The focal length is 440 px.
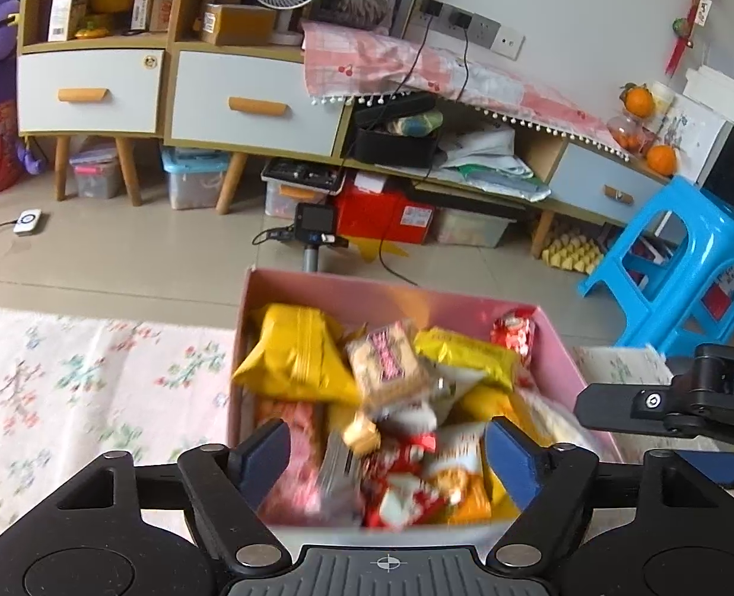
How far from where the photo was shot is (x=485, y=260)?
1.155m

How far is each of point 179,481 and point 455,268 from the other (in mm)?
1038

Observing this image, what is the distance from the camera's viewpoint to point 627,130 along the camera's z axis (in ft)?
3.704

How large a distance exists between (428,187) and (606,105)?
28.26 inches

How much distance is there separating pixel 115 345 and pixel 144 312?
1.679 feet

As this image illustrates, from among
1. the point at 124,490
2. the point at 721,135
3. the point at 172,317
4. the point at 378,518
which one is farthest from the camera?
the point at 721,135

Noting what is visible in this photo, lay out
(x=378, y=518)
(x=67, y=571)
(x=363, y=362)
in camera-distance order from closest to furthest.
(x=67, y=571) < (x=378, y=518) < (x=363, y=362)

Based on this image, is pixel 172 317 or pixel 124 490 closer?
pixel 124 490

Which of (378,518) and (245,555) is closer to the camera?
(245,555)

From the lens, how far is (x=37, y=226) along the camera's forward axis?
815 mm

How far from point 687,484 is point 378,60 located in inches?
36.57

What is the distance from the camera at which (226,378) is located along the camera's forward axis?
0.939 feet

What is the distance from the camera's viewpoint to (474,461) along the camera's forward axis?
0.236 metres

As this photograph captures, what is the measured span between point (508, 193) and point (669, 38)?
88.9 centimetres

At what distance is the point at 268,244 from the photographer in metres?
0.976

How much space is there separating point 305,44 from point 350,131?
21.8cm

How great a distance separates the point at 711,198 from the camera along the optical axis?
0.897m

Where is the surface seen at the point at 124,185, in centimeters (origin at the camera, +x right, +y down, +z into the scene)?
(-61.2, -28.8, 97.1)

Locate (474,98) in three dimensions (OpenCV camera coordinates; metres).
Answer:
(0.233, -0.443, 0.890)

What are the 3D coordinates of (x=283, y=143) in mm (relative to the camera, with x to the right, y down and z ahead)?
(-181, -331, 901)

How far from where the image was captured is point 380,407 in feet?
0.749

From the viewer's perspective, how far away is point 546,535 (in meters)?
0.061

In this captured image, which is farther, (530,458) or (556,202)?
(556,202)
